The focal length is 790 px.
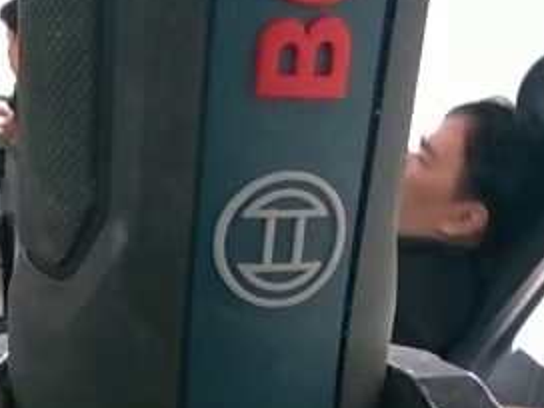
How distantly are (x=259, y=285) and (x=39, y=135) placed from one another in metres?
0.022

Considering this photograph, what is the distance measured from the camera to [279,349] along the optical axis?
66mm

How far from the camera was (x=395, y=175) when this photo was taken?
0.223 ft

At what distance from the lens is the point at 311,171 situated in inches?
2.49

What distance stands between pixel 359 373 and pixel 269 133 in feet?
0.080

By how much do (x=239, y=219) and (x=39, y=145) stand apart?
0.018 meters

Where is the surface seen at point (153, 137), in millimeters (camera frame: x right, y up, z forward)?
(-9, 5, 60)

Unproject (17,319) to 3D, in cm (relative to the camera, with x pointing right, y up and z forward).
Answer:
(-2.4, -1.1, 7.1)

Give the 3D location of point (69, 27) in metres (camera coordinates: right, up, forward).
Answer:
(-0.016, 0.014, 0.062)

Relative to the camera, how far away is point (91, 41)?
0.060 meters

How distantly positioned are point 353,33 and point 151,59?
1.5cm

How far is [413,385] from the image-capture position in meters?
0.076

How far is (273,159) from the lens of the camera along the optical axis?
0.062 meters

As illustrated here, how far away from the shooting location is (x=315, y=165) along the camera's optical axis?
0.063 m

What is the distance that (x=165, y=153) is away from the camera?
0.199ft

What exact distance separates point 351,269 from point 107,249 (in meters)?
0.020

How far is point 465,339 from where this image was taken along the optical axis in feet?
3.637
